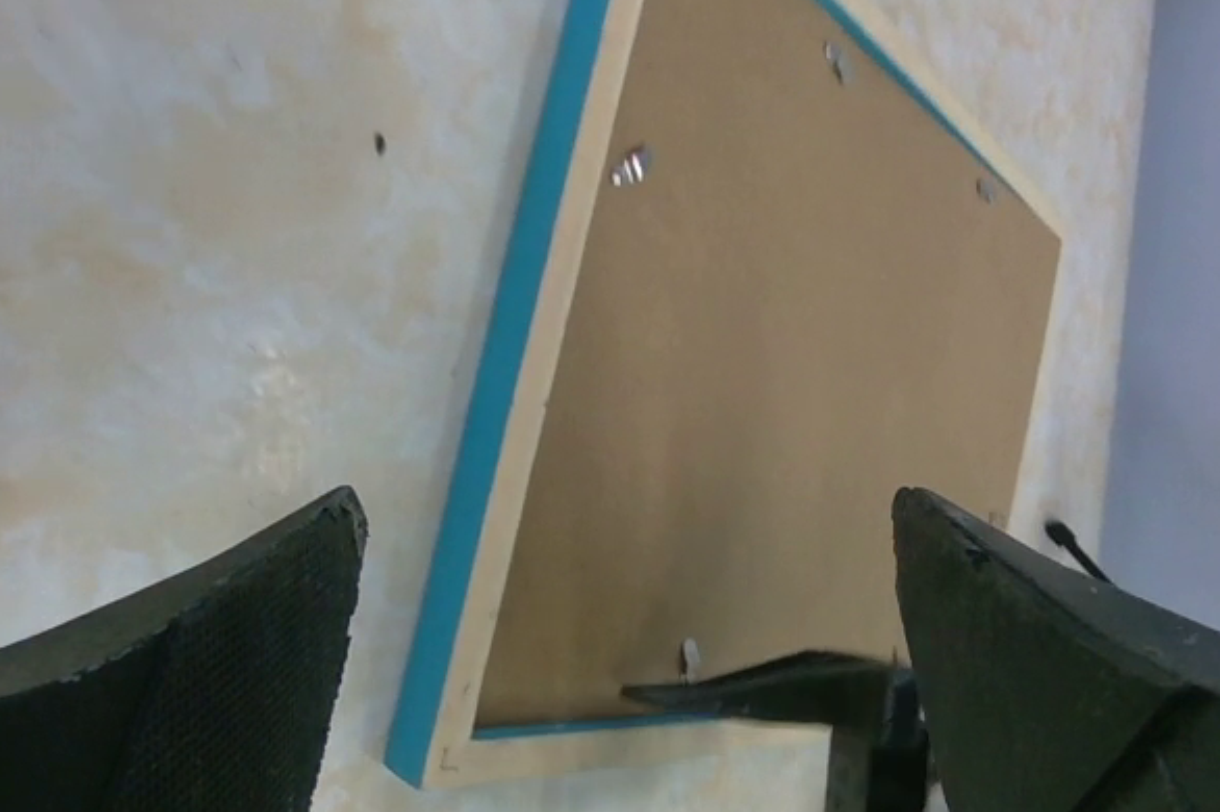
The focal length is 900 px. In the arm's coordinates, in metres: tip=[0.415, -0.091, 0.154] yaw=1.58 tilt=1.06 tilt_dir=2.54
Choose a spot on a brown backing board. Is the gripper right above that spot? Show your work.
Brown backing board: at (800, 352)
Where the gripper would land: (269, 440)
Error right in the picture ≈ 0.239 m
Error up in the picture ≈ 0.022 m
Picture right, in the arm's axes = (cos(yaw), sin(yaw)) = (cos(1.58), sin(1.58)) = (-0.009, 1.000)
Picture up, in the arm's axes = (-sin(yaw), cos(yaw)) = (-1.000, -0.009)
Move = error right · picture right + error up · picture up = 0.239 · (-0.009, 1.000) + 0.022 · (-1.000, -0.009) = (-0.024, 0.239) m
Goal = tip + move = (0.415, -0.091) + (-0.024, 0.239) = (0.391, 0.148) m
Distance to move = √((-0.024)² + 0.239²) = 0.240 m
Lined up (within 0.02 m)? 0.240 ≥ 0.02, so no
